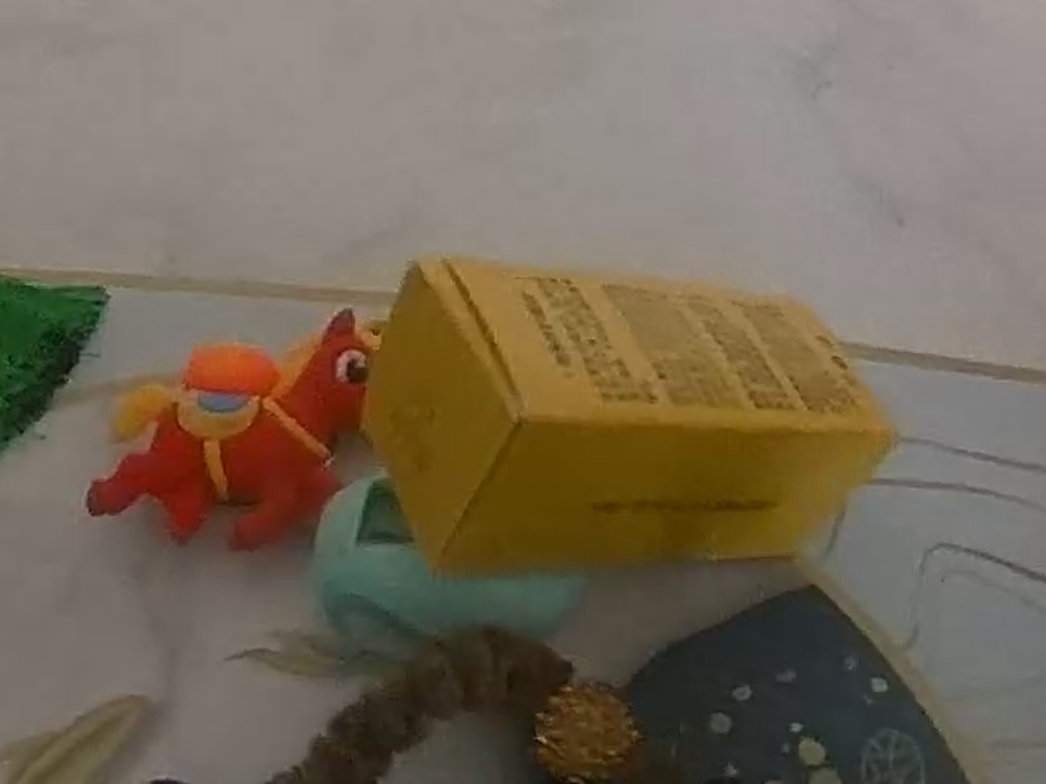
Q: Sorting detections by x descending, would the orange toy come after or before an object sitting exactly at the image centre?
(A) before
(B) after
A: (B)
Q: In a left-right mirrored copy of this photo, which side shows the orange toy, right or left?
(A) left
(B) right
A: (B)
